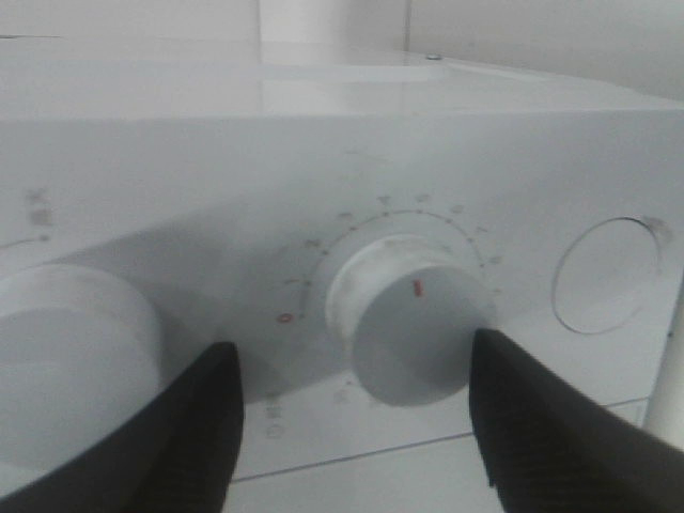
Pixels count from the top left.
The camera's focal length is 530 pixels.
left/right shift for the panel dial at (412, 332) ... 1.5 cm to the right
